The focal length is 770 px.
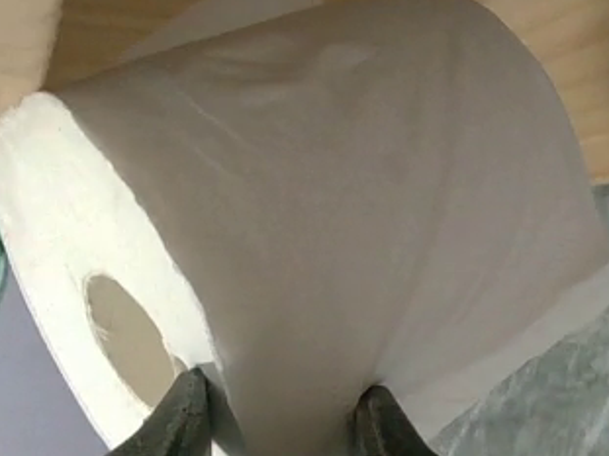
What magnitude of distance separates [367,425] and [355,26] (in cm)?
7.9

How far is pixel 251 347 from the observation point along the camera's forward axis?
0.126 m

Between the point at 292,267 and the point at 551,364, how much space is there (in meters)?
0.316

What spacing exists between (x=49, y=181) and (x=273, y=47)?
0.049 metres

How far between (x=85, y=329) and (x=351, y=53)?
0.086 metres

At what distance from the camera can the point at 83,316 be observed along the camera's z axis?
173mm

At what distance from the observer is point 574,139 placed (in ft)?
0.547

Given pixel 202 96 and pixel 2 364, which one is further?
pixel 2 364

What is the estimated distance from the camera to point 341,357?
13.4cm

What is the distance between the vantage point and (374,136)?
145mm

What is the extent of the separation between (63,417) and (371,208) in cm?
66.6

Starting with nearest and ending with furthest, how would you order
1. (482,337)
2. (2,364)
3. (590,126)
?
(482,337) < (590,126) < (2,364)

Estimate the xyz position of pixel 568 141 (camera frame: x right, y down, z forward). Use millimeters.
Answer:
(57, -18, 166)

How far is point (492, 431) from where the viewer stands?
1.500 ft

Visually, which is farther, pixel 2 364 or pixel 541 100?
pixel 2 364

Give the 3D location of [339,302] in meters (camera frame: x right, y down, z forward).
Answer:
(0.006, 0.013, 0.134)

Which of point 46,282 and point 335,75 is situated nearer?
point 335,75

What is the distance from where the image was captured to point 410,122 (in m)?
0.149

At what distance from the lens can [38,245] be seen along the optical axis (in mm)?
172

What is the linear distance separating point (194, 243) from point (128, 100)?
2.9cm

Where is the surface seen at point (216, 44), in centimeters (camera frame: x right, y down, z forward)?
(-1.6, -3.4, 14.7)

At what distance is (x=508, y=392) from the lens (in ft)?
1.456

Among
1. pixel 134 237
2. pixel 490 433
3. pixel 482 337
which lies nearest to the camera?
pixel 134 237
